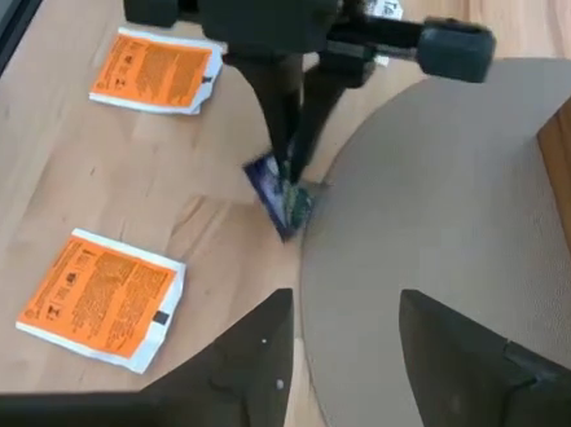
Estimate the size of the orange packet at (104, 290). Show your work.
Real span ≈ 6.4 cm
Edge pixels: (81, 352), (123, 243)
Span in pixels = √((123 - 81)² + (352 - 243)²) = 117 px
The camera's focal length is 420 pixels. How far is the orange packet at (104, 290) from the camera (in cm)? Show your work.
Distance from the camera = focal length · real span / span in pixels = 420 · 6.4 / 117 = 23.0 cm
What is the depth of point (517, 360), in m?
0.068
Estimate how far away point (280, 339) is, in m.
0.079
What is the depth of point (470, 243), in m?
0.267
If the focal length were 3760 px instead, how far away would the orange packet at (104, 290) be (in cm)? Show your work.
Distance from the camera = focal length · real span / span in pixels = 3760 · 6.4 / 117 = 205.7 cm
